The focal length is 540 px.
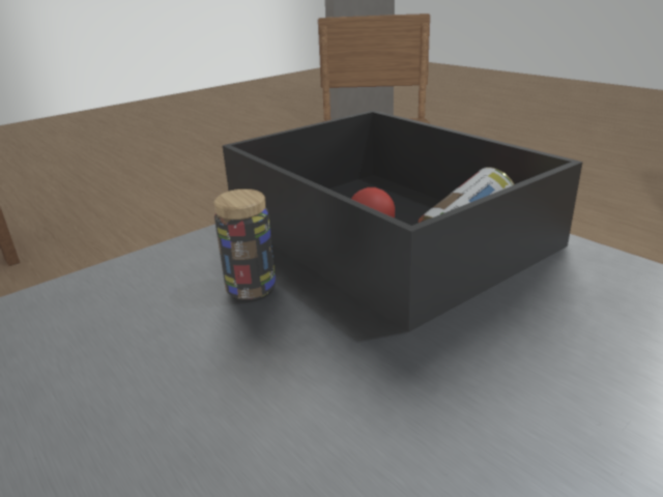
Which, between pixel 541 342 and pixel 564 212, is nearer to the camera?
pixel 541 342

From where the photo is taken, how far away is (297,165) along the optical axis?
89.9 cm

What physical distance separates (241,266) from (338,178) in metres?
0.39

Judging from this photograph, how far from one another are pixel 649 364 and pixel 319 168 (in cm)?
57.9

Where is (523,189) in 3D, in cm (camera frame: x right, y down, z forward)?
(22.0, -6.7, 62.1)

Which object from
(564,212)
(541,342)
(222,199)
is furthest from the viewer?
(564,212)

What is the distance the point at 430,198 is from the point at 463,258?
1.046 feet

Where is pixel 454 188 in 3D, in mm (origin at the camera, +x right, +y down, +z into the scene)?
(194, -94, 859)

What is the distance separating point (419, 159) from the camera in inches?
35.51

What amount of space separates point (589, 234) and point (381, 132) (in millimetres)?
1607

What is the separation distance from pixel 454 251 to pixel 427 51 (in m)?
1.68

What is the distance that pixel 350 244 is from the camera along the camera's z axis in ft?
2.03

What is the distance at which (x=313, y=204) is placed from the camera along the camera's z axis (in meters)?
0.66

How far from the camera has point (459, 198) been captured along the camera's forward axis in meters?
0.67

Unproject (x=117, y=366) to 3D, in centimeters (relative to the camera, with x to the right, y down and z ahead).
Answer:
(-21.8, 12.0, 55.1)

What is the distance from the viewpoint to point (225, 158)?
81.8 centimetres

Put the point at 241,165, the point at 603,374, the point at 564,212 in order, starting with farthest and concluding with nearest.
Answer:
the point at 241,165
the point at 564,212
the point at 603,374

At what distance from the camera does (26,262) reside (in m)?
2.21

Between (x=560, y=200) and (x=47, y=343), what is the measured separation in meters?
0.63

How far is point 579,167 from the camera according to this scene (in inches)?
26.83

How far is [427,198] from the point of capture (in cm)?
90.0

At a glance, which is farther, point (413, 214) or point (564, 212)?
point (413, 214)
